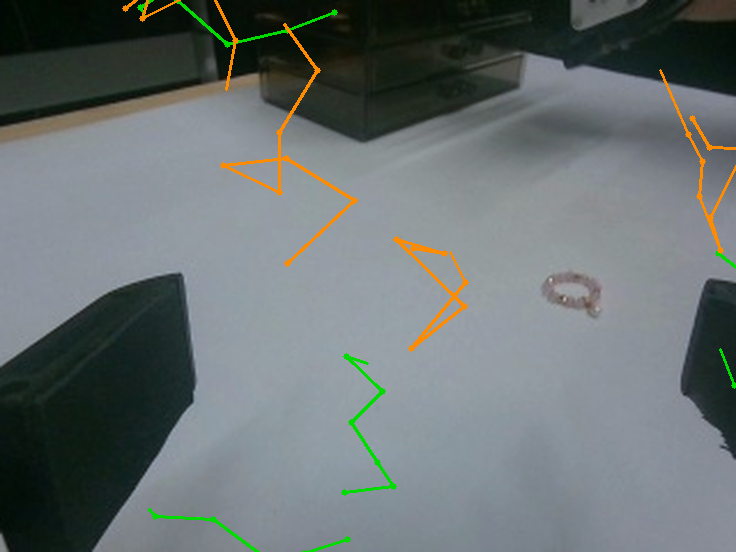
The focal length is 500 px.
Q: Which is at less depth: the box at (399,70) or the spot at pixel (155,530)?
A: The spot at pixel (155,530)
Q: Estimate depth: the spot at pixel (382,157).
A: 0.36 meters
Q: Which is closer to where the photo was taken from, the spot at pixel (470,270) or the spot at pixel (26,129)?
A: The spot at pixel (470,270)
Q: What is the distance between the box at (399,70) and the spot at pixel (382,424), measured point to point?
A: 0.29 meters
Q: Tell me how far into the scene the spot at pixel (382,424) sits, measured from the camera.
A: 0.18 meters
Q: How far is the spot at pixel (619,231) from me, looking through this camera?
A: 0.29 meters
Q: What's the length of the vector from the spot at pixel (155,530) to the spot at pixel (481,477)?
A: 0.10 meters
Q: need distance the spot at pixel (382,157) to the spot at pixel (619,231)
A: 0.17 meters
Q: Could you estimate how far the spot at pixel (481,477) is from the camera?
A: 0.16 meters
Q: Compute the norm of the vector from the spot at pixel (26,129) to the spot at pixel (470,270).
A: 0.36 meters
